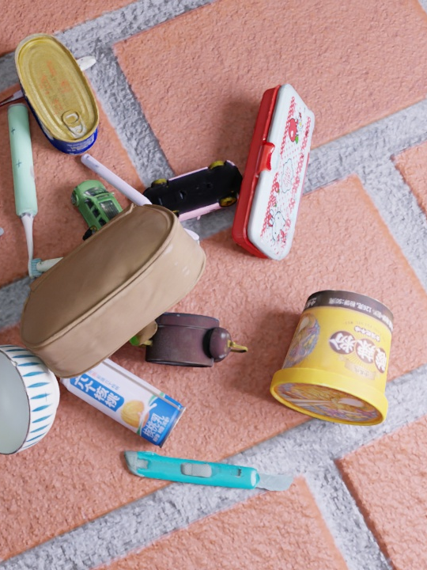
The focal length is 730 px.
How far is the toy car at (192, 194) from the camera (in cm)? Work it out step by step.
Endpoints: (152, 204), (242, 176)
Real size ≈ 11.1 cm
Size in pixels = sqrt((242 - 152)^2 + (204 - 176)^2) = 94 px
Depth = focal length * real size / size in pixels = 730 * 11.1 / 94 = 86.2 cm
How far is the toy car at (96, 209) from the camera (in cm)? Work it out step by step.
Endpoints: (81, 182), (107, 223)
Real size ≈ 5.7 cm
Size in pixels = sqrt((107 - 81)^2 + (223 - 182)^2) = 49 px
Depth = focal length * real size / size in pixels = 730 * 5.7 / 49 = 84.9 cm
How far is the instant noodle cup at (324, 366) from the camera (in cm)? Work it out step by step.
Endpoints: (331, 290), (332, 422)
Real size ≈ 14.0 cm
Size in pixels = sqrt((332 - 331)^2 + (422 - 290)^2) = 132 px
Depth = focal length * real size / size in pixels = 730 * 14.0 / 132 = 77.4 cm
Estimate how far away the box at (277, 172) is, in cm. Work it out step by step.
Endpoints: (291, 87), (257, 256)
Real size ≈ 20.2 cm
Size in pixels = sqrt((291 - 257)^2 + (256 - 87)^2) = 172 px
Depth = focal length * real size / size in pixels = 730 * 20.2 / 172 = 85.7 cm
